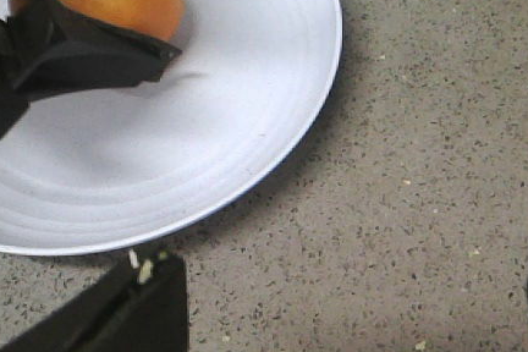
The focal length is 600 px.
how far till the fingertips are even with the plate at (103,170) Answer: Around 15.7 cm
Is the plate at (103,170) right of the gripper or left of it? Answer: Left
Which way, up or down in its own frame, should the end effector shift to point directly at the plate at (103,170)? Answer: Down
